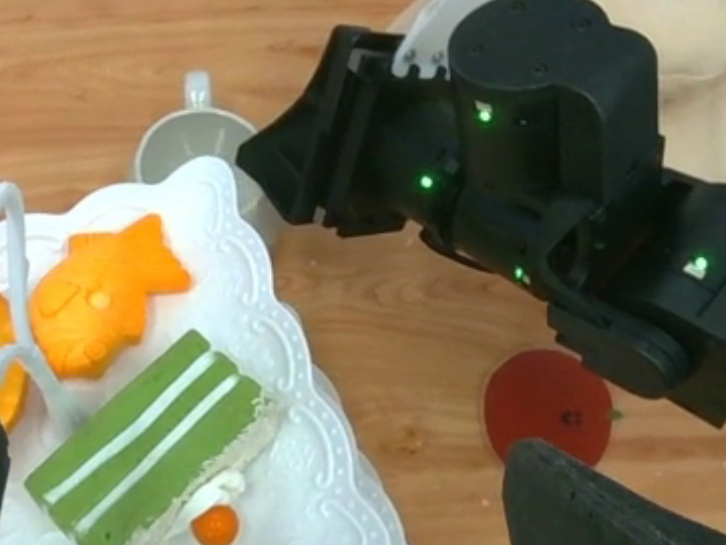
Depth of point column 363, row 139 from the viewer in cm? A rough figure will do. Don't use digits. forty-two centimetres
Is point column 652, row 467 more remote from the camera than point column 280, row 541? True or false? true
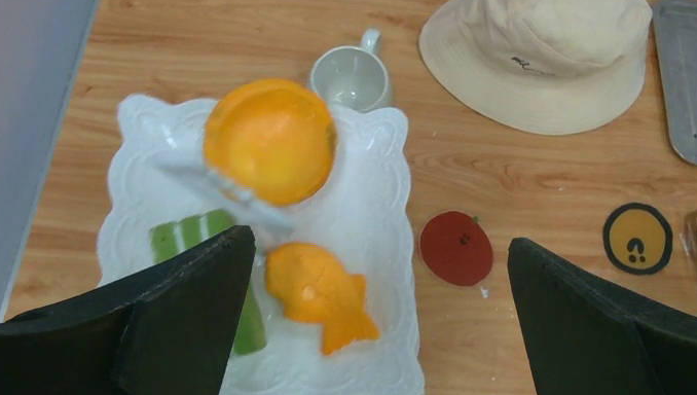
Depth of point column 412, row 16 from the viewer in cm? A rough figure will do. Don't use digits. fifty-seven centimetres
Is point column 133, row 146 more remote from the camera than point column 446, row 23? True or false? false
